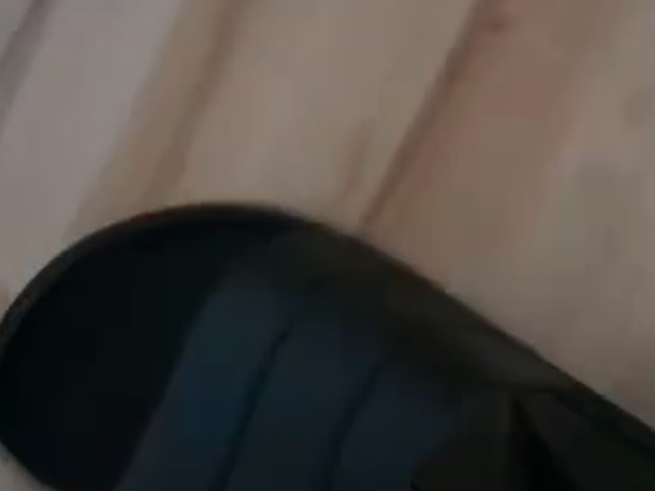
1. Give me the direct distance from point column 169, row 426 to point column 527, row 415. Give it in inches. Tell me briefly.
That's roughly 4.5 inches.
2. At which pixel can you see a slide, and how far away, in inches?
column 249, row 433, 6.9 inches
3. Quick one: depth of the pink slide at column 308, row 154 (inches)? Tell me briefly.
I can't spot any pink slide.
